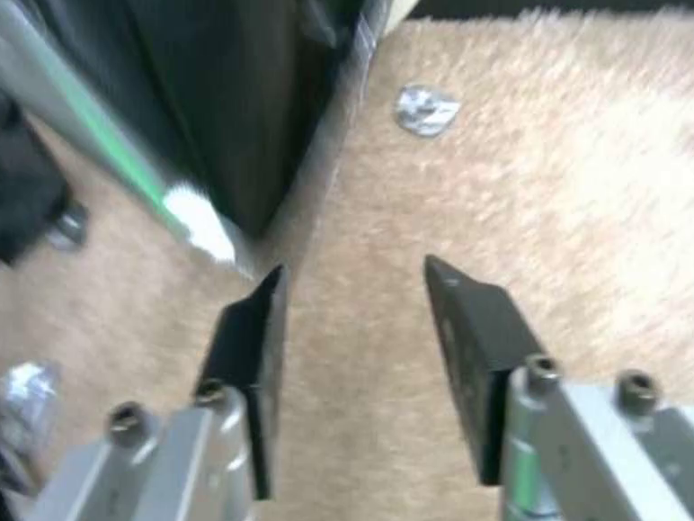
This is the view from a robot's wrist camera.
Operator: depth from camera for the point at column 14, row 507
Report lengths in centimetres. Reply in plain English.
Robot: The range from the camera to the point at column 14, row 507 is 30.1 centimetres.
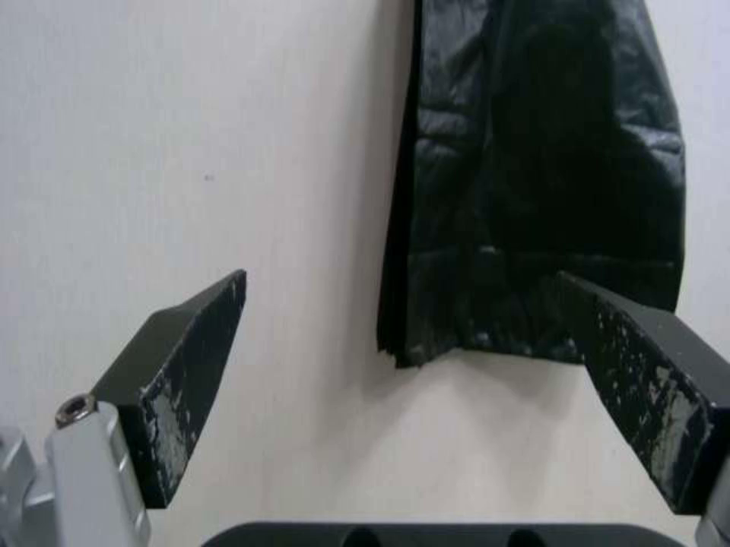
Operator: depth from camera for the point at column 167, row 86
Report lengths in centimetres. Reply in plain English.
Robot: The range from the camera to the point at column 167, row 86 is 32.3 centimetres.
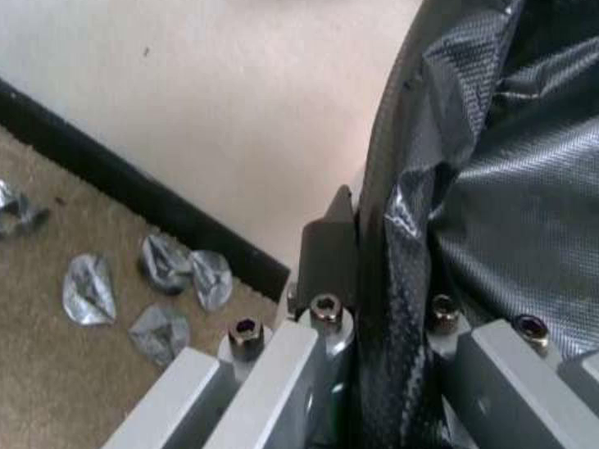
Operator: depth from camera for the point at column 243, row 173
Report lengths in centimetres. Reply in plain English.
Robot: The range from the camera to the point at column 243, row 173 is 42.3 centimetres.
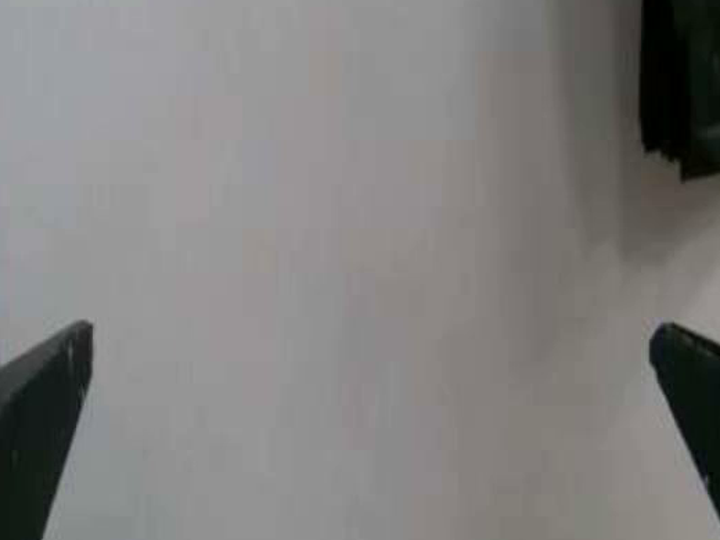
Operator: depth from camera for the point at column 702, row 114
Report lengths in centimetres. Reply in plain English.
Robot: The range from the camera to the point at column 702, row 114 is 36.5 centimetres.
